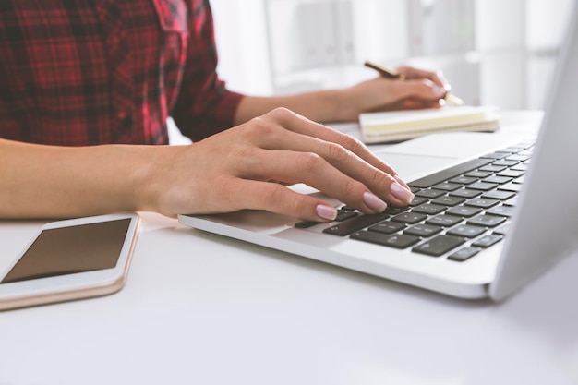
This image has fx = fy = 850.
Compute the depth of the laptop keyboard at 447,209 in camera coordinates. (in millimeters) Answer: About 531 mm from the camera.
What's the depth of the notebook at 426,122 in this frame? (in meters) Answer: It's about 0.854 m away.
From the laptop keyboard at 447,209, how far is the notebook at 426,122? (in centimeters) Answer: That's roughly 33.5 cm.
